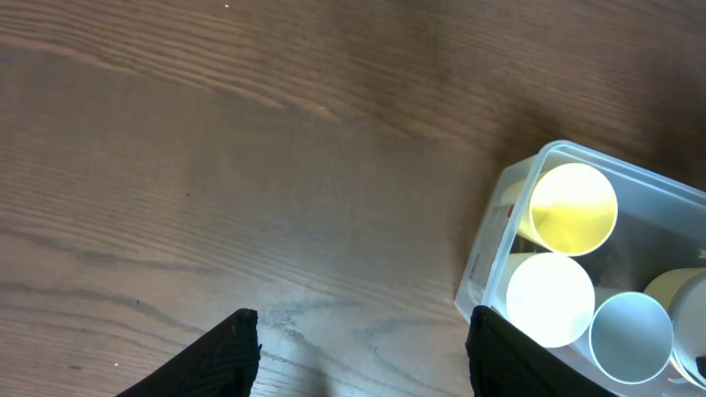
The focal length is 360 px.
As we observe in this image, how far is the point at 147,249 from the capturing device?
0.37 metres

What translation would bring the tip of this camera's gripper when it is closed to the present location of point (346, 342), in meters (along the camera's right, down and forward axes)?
(-0.008, 0.118, 0.283)

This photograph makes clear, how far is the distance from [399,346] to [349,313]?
0.07 m

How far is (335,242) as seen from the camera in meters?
0.38

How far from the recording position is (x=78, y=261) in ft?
1.21

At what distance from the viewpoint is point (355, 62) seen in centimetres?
38.4

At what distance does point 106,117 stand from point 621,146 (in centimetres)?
55.8

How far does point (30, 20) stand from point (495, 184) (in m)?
0.52

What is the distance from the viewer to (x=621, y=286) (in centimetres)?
38.8

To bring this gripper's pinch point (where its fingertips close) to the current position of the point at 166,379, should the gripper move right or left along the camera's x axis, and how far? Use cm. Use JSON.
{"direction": "left", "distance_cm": 3.1}

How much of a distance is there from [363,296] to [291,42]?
0.28m

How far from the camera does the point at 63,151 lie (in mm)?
369

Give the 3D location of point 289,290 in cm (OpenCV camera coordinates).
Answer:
(-7.0, 9.6, 37.6)

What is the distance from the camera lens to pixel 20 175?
14.44 inches

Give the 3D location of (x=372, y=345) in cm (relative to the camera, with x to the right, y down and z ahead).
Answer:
(1.8, 15.5, 37.9)

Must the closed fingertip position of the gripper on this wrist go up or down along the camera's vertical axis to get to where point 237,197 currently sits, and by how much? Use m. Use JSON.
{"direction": "up", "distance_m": 0.035}

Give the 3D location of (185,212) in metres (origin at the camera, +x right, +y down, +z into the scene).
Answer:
(-0.178, 0.014, 0.373)

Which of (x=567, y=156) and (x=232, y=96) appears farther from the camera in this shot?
(x=232, y=96)

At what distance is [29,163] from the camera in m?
0.37

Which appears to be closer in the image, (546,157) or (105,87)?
(546,157)

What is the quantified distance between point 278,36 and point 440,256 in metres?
0.29

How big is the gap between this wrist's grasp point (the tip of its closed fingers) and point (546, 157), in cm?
26.6

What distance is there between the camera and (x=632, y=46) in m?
0.40

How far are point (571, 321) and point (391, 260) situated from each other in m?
0.17

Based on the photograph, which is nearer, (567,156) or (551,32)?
(567,156)
